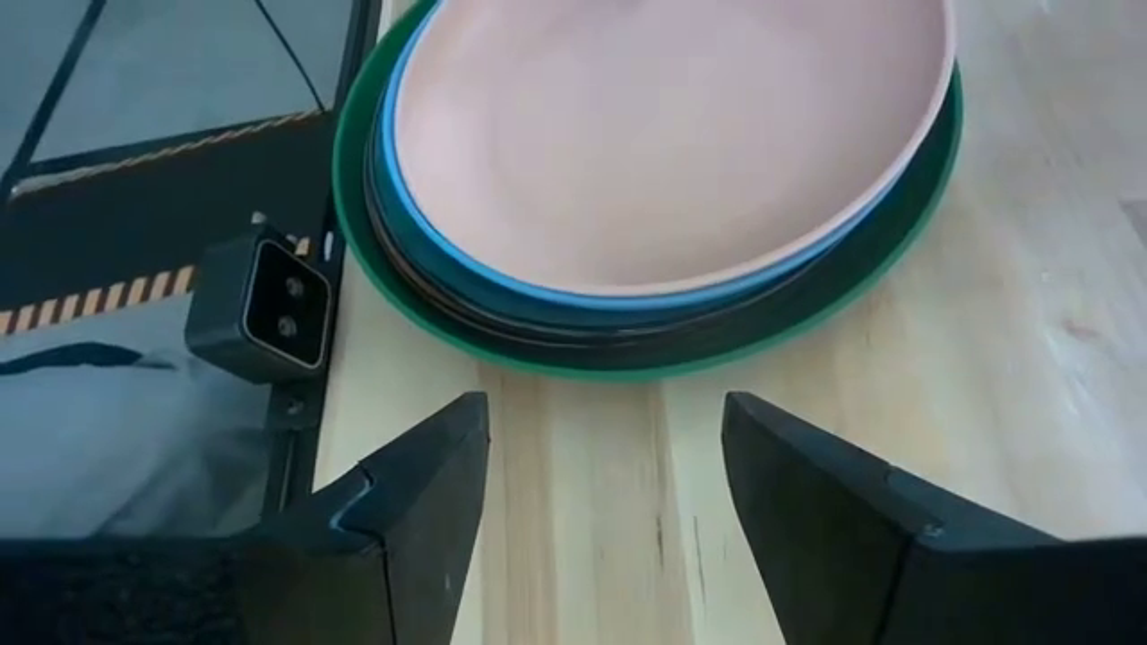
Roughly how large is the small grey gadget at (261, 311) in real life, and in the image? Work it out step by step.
Actual size ≈ 6.0 cm
Edge pixels: (249, 379), (277, 230)
Size in pixels = √((277 − 249)² + (379 − 230)²) = 152 px
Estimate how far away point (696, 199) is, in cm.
20.4
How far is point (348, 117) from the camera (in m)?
0.262
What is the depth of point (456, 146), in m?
0.229
